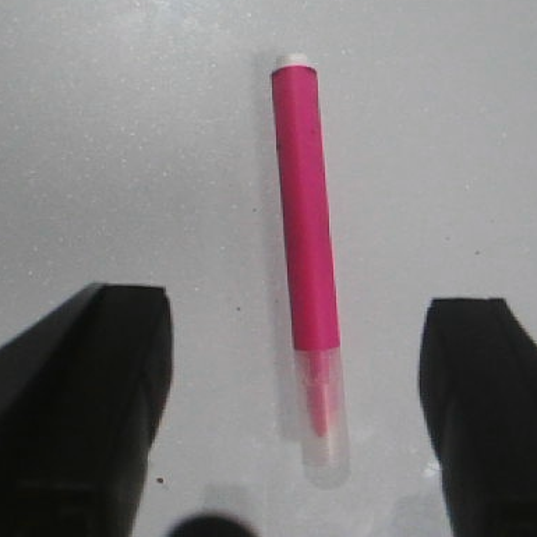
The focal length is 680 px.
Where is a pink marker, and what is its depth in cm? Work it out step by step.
Position in the image: (296, 88)
Edge pixels: (291, 55), (327, 463)
Apparent size = sqrt((327 - 291)^2 + (463 - 55)^2) = 410 px
Actual size: about 13.5 cm
Distance from the camera = focal length * actual size / apparent size = 680 * 13.5 / 410 = 22.4 cm
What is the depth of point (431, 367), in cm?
10.5
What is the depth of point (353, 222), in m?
0.24
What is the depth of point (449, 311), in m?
0.11
